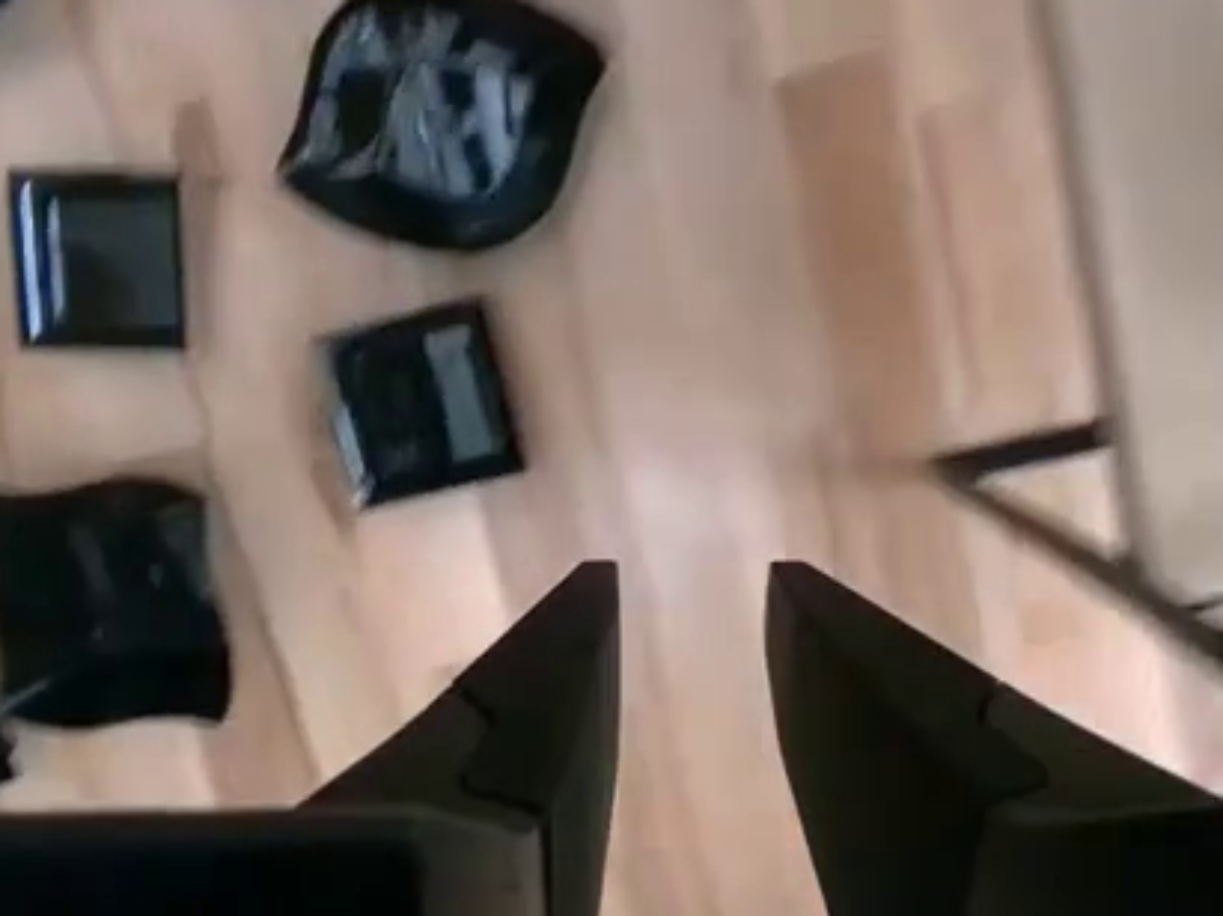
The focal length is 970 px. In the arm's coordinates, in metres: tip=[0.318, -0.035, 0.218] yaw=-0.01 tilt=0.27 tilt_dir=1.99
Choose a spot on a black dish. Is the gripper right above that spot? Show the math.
Black dish: pixel (438, 57)
Going straight down, the gripper lands at: (721, 411)
Offset right in the picture ≈ -0.089 m
Offset up in the picture ≈ 0.113 m
Picture right, in the arm's axes = (cos(yaw), sin(yaw)) = (cos(-0.01), sin(-0.01)) = (1.000, -0.010)
Picture up, in the arm's axes = (-sin(yaw), cos(yaw)) = (0.010, 1.000)
Move = offset right × picture right + offset up × picture up = -0.089 × (1.000, -0.010) + 0.113 × (0.010, 1.000) = (-0.088, 0.114) m
Target = tip + move = (0.318, -0.035) + (-0.088, 0.114) = (0.230, 0.079) m
Length of the move = √((-0.088)² + 0.114²) = 0.144 m
Lined up (within 0.02 m)? 0.144 ≥ 0.02, so no
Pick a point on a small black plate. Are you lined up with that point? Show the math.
Small black plate: pixel (96, 221)
Going straight down, the gripper lands at: (721, 411)
Offset right in the picture ≈ -0.217 m
Offset up in the picture ≈ 0.066 m
Picture right, in the arm's axes = (cos(yaw), sin(yaw)) = (cos(-0.01), sin(-0.01)) = (1.000, -0.010)
Picture up, in the arm's axes = (-sin(yaw), cos(yaw)) = (0.010, 1.000)
Move = offset right × picture right + offset up × picture up = -0.217 × (1.000, -0.010) + 0.066 × (0.010, 1.000) = (-0.216, 0.068) m
Target = tip + move = (0.318, -0.035) + (-0.216, 0.068) = (0.102, 0.033) m
Length of the move = √((-0.216)² + 0.068²) = 0.226 m
Lined up (within 0.02 m)? 0.226 ≥ 0.02, so no
